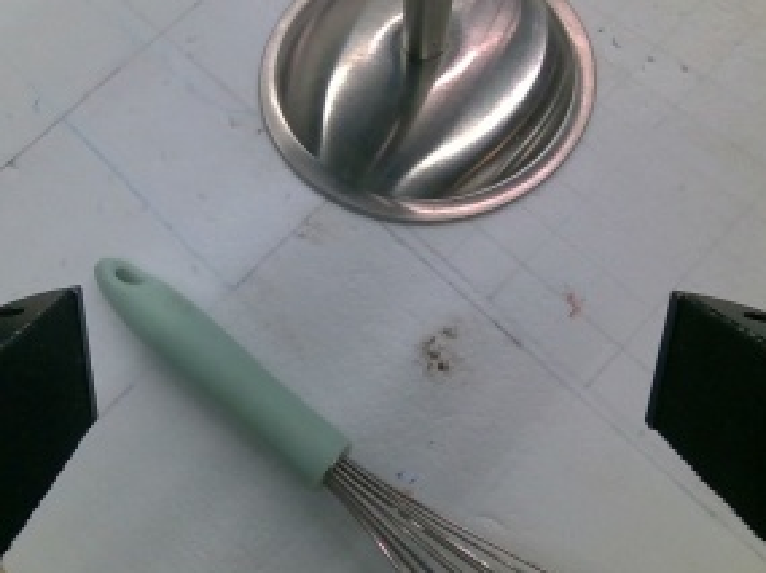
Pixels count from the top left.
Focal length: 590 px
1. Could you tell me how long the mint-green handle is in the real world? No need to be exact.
Around 123 mm, longest side.
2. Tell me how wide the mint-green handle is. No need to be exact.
Roughly 21 mm.
